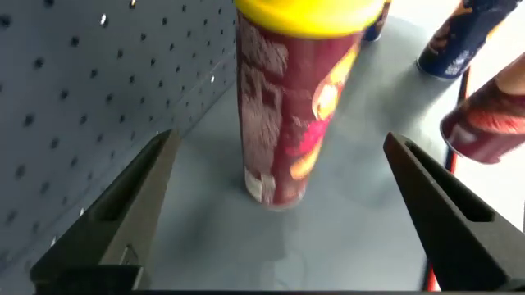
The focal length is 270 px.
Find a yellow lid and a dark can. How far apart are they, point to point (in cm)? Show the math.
Yellow lid: at (314, 19), depth ≈ 11.3 cm
Dark can: at (456, 42), depth ≈ 35.4 cm
Difference across the image ≈ 25.3 cm
Depth difference = 35.4 - 11.3 = 24.1 cm
Total distance = √(difference across the image² + depth difference²) = √(25.3² + 24.1²) = 34.9 cm
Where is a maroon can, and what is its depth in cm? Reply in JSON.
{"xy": [292, 68], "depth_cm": 13.4}
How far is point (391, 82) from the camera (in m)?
0.383
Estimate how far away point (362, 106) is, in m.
0.354
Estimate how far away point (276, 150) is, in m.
0.193
